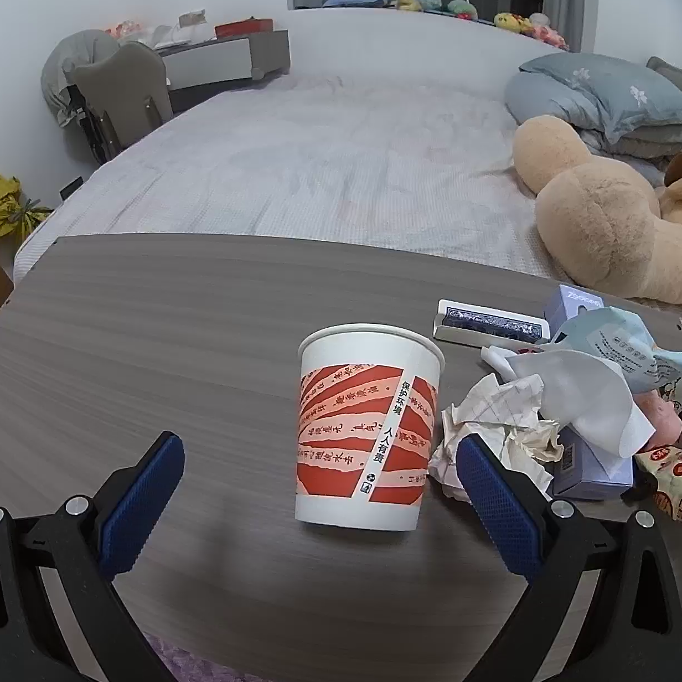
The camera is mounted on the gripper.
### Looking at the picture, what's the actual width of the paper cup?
5.6 centimetres or so.

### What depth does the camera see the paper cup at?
Close to 13.0 centimetres.

